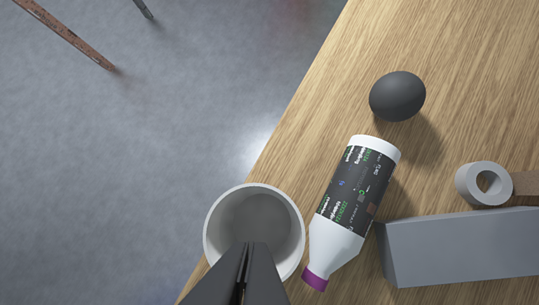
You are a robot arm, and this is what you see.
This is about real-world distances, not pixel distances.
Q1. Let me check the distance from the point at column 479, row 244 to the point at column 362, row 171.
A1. 0.16 m

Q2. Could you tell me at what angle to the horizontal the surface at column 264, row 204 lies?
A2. 0°

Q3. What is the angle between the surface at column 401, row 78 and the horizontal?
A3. 23°

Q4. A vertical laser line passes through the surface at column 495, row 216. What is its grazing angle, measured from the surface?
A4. 89°

